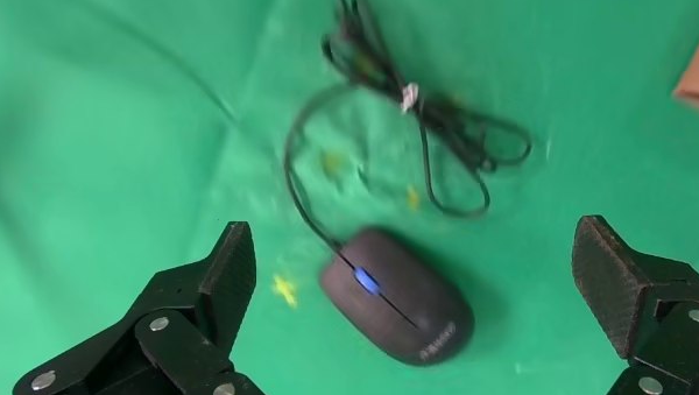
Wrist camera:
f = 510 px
[request] How much is the distance from the surface at column 378, row 300 to the black mouse near column 396, row 294?
[reply] 1.3cm.
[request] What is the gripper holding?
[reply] Nothing
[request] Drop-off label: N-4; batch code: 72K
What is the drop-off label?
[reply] The drop-off label is N-4.
[request] I'd like the distance from the camera to the black mouse near column 396, row 294.
[reply] 32.6cm.
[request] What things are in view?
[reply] A black computer mouse with a bundled cord, a green cloth with yellow marks, two black gripper fingers, and part of a brownish object at the right edge.
[request] Find the distance between the surface at column 83, row 315 and the camera.
[reply] 33.8cm.
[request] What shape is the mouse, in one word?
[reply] Oval
